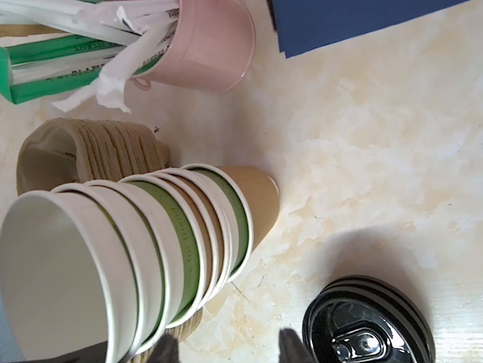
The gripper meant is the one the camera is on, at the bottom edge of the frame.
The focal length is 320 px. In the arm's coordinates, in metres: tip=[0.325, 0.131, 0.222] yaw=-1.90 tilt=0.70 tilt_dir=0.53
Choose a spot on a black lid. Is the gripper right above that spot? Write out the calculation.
Black lid: pixel (369, 342)
Spot straight below the gripper: (365, 224)
Gap right in the image ≈ 0.009 m
Gap up in the image ≈ -0.080 m
Image right, in the arm's axes = (cos(yaw), sin(yaw)) = (cos(-1.90), sin(-1.90)) = (-0.323, -0.946)
Image up, in the arm's axes = (-sin(yaw), cos(yaw)) = (0.946, -0.323)
Move = gap right × image right + gap up × image up = 0.009 × (-0.323, -0.946) + (-0.080) × (0.946, -0.323) = (-0.079, 0.017) m
New position = tip + move = (0.325, 0.131) + (-0.079, 0.017) = (0.246, 0.148) m
Length of the move = √((-0.079)² + 0.017²) = 0.081 m
Lined up (within 0.02 m)? 0.081 ≥ 0.02, so no
